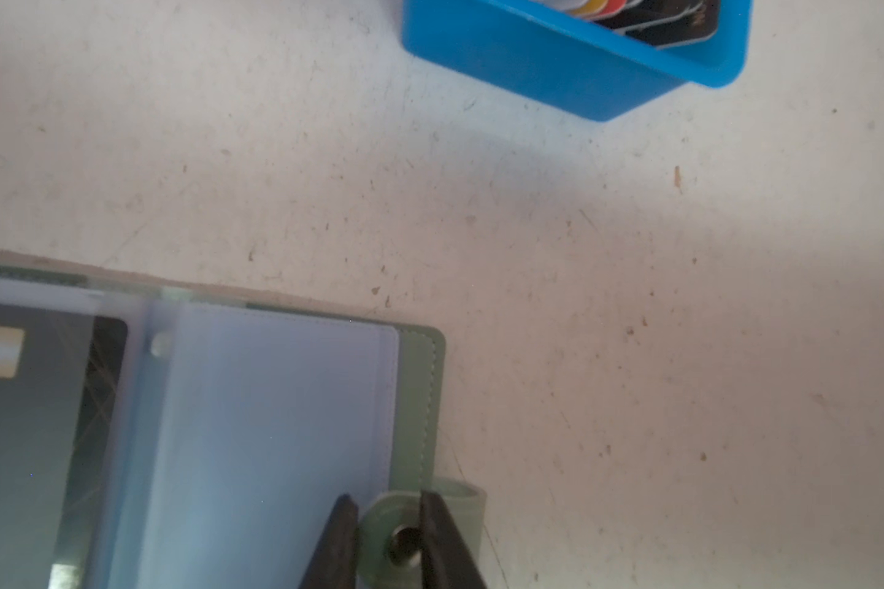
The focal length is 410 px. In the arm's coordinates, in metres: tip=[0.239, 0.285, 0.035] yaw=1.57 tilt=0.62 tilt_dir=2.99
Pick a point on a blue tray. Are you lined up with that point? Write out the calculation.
Blue tray: pixel (553, 62)
Spot straight below the gripper: (375, 506)
Error right in the image ≈ 0.049 m
Error up in the image ≈ 0.110 m
Image right, in the arm's axes = (cos(yaw), sin(yaw)) = (cos(1.57), sin(1.57)) = (0.001, 1.000)
Image up, in the arm's axes = (-sin(yaw), cos(yaw)) = (-1.000, 0.001)
Move = error right × image right + error up × image up = 0.049 × (0.001, 1.000) + 0.110 × (-1.000, 0.001) = (-0.110, 0.049) m
New position = tip + move = (0.239, 0.285) + (-0.110, 0.049) = (0.129, 0.334) m
Distance to move = √((-0.110)² + 0.049²) = 0.120 m
Lined up (within 0.02 m)? 0.120 ≥ 0.02, so no
